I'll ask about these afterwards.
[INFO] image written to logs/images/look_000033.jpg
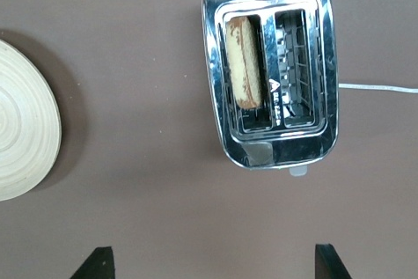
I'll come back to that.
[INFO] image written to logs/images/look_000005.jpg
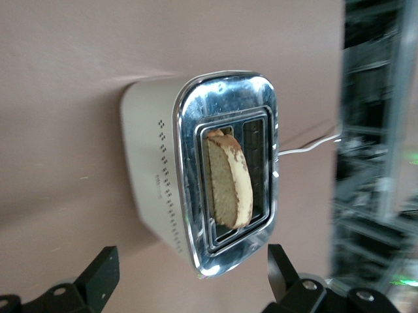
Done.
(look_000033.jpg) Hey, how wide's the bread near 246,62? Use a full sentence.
A gripper closing on the bread near 246,62 needs an opening of about 3.7 centimetres.
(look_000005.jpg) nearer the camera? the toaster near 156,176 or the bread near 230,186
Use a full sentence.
Out of the toaster near 156,176 and the bread near 230,186, closest to the camera is the bread.
